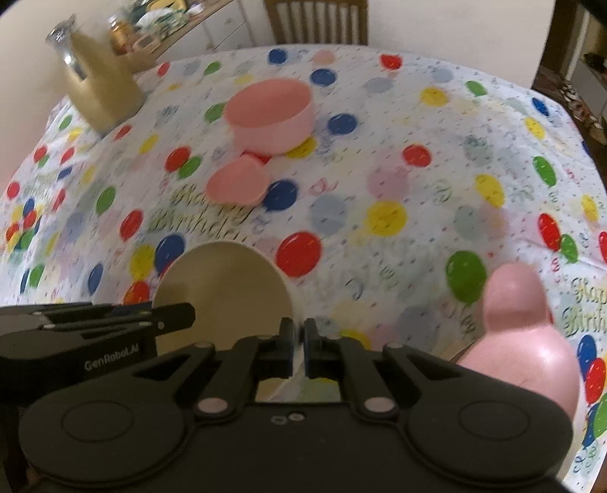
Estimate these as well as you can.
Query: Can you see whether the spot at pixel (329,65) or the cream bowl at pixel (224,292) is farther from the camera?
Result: spot at pixel (329,65)
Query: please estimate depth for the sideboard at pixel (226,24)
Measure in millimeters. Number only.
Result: 798
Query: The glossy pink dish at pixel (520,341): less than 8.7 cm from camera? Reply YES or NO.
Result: NO
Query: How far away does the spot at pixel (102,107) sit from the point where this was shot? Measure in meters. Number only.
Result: 0.406
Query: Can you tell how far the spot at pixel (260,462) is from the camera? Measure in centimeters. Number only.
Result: 4.0
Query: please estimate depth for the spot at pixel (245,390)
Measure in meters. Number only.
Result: 0.067
